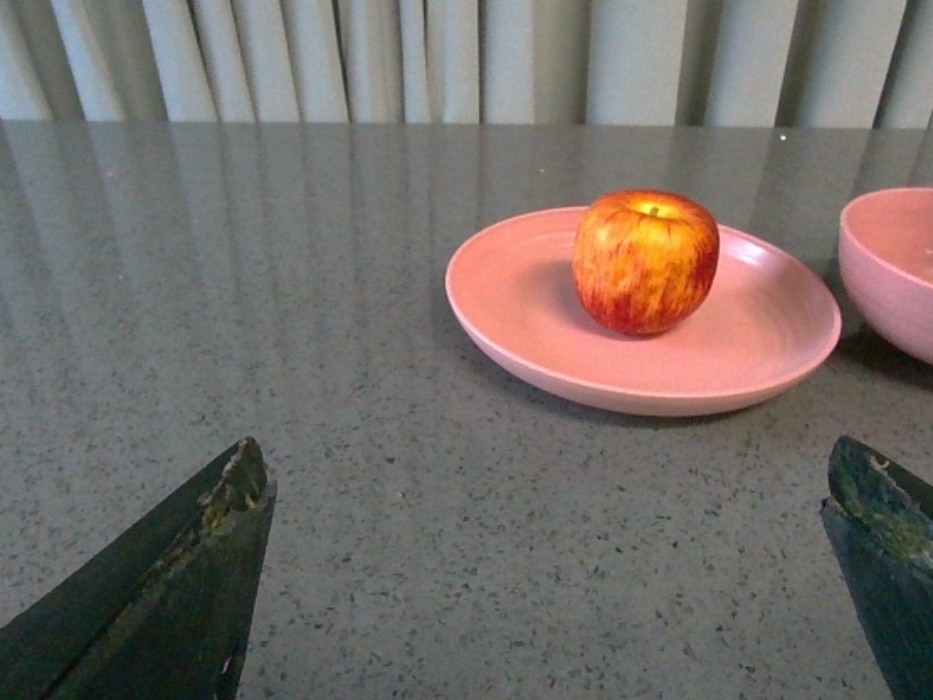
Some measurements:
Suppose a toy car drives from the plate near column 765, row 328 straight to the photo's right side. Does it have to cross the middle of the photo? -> No
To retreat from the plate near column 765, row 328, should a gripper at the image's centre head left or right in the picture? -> Left
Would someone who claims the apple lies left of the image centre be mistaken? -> Yes
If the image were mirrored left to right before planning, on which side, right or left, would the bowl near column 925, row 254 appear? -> Left
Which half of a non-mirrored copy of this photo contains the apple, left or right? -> Right
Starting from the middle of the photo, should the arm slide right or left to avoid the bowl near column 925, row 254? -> Left
